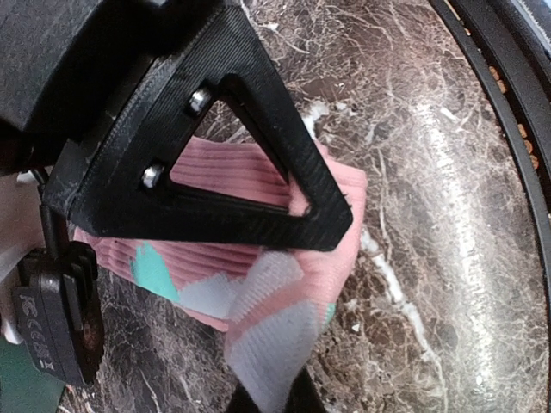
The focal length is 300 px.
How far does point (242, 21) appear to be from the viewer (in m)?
0.062

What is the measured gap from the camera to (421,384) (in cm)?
11.1

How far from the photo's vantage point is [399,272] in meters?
0.124

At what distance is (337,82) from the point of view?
5.83 inches

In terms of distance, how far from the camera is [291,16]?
0.166 meters

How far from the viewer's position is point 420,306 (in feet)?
0.387

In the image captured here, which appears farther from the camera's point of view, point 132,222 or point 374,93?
point 374,93

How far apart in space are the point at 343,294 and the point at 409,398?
0.065 meters

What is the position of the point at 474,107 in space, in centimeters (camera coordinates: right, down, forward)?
(10.5, -5.1, 11.9)

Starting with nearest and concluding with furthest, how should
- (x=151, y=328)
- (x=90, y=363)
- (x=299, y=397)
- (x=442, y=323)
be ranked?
(x=299, y=397), (x=90, y=363), (x=442, y=323), (x=151, y=328)

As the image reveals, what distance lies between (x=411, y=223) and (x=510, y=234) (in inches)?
2.04

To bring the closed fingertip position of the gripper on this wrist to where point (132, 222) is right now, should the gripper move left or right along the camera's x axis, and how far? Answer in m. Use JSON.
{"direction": "left", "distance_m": 0.036}

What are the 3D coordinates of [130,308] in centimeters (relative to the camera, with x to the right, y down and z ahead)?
(-9.3, 6.8, 17.8)

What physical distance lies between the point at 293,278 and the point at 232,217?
1.03 inches

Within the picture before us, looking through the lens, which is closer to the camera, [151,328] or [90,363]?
[90,363]

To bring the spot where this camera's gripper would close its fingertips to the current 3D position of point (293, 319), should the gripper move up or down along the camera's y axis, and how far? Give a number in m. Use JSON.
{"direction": "up", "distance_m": 0.024}

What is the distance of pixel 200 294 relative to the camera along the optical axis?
0.137m

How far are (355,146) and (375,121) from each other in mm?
17

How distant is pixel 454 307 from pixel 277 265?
0.296 ft

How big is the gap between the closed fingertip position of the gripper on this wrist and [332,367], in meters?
0.052

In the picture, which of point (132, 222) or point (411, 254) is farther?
point (411, 254)

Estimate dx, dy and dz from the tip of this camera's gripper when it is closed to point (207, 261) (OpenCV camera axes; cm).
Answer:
(-3.2, -2.8, 4.5)

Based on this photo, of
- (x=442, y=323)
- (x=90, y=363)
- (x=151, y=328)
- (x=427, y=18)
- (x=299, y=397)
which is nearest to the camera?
(x=299, y=397)

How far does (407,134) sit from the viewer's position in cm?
13.1

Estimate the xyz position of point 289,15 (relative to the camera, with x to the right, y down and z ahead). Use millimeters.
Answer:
(14, -127, 166)

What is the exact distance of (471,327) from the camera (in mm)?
107
